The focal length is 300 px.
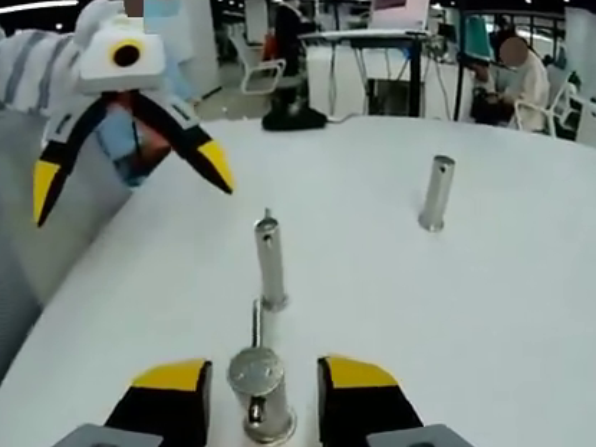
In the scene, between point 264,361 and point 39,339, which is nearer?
point 264,361

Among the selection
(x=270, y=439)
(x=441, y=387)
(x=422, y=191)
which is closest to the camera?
(x=270, y=439)

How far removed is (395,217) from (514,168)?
0.904 ft

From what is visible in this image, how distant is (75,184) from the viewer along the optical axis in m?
0.269

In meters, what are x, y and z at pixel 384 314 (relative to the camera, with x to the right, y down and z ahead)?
(0.058, 0.059, 0.188)

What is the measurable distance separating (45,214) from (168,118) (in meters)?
0.136

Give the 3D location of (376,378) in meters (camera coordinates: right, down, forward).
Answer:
(0.027, 0.050, 0.088)

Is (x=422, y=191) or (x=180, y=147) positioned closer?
(x=180, y=147)

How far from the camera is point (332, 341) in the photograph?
0.173 m

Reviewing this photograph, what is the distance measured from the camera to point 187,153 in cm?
24.4

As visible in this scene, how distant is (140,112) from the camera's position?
0.810ft

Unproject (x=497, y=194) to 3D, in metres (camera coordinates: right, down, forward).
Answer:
(0.245, -0.035, 0.312)

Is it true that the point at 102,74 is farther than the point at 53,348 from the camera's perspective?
Yes

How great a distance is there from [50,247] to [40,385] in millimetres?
153

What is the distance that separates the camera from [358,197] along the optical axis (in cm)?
30.8

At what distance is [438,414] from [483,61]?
188.4 cm

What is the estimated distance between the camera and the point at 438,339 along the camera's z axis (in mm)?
168

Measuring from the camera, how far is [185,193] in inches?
12.89

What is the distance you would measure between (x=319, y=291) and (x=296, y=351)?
0.167 ft

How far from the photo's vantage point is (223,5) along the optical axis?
3579 millimetres

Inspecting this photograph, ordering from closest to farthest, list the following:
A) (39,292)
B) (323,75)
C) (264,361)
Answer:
(264,361) → (39,292) → (323,75)

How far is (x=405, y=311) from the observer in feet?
0.619

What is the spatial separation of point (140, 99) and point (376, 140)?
342 mm
